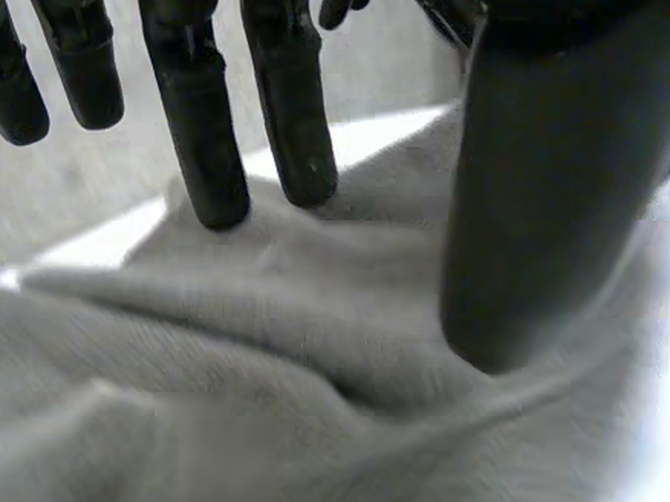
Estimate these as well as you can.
Compare the depth of the point at (430, 95) and the point at (19, 198); which is closer to the camera?
It's the point at (19, 198).
If I'm looking through this camera, how far away is the point at (152, 208)? Roughly is fine.
The camera is 768mm from the point at (152, 208).
Which is nearer in depth, the point at (338, 58) or the point at (66, 181)?
I'd say the point at (66, 181).
From the camera, how far is the point at (78, 248)? Roughly is fine.
Looks like 663mm.
Estimate the distance between the camera and the point at (58, 198). Roughly is fine.
Approximately 712mm.
